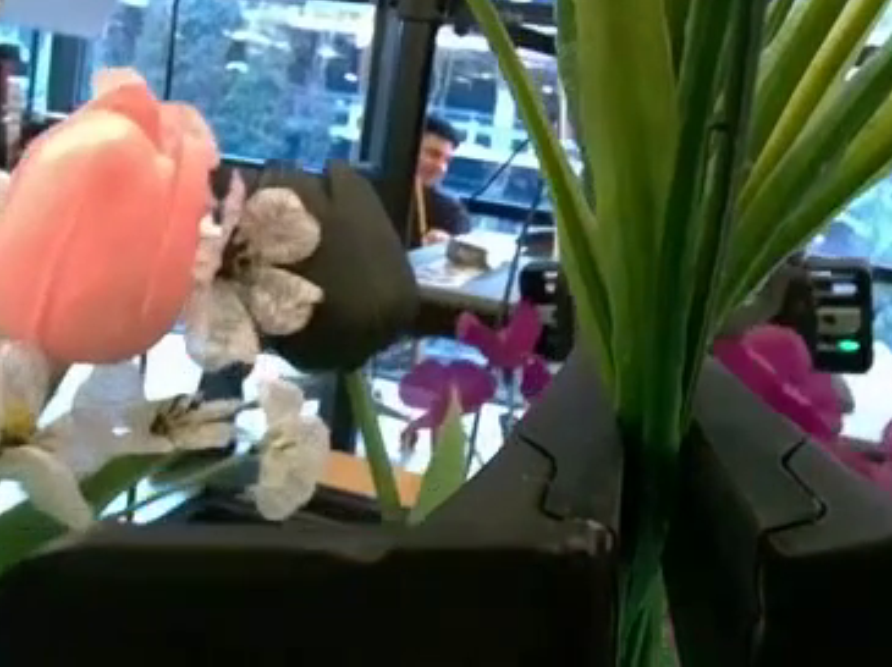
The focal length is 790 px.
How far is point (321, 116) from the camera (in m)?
3.30
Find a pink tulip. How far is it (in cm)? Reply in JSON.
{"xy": [96, 228], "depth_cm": 12.6}
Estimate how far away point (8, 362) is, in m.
0.13
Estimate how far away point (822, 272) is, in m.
0.39
